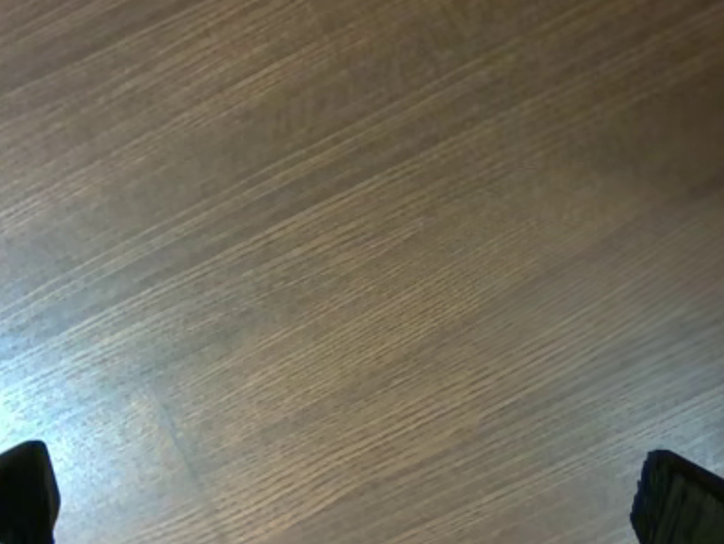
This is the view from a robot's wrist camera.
How far is the spot at pixel (688, 177) from me, looking through this camera? A rough figure will do. Tell me briefly. -> Depth: 301 millimetres.
How far does the camera sit from the spot at pixel (562, 474)? A rough figure will do. Tell me briefly. -> That's 309 millimetres.
Measure the spot at pixel (181, 432) to the spot at pixel (444, 295), straight line. A rough figure will do. Tell me briefly. -> Best guess: 154 millimetres.
Please report the distance between the lens and the spot at pixel (492, 342). A rough figure will do. Tell me briefly. -> I'd estimate 307 millimetres.
Quick check: how far is the spot at pixel (688, 177) from the spot at pixel (275, 513)? A rough figure will do. Tell me briefly. -> About 273 millimetres.
Depth reading at the spot at pixel (444, 295)? A rough figure will do. Tell me briefly. -> Somewhere near 306 millimetres.
The spot at pixel (492, 342) from the spot at pixel (562, 474), distance? A rough figure will do. Tell me briefly. -> It comes to 77 millimetres.
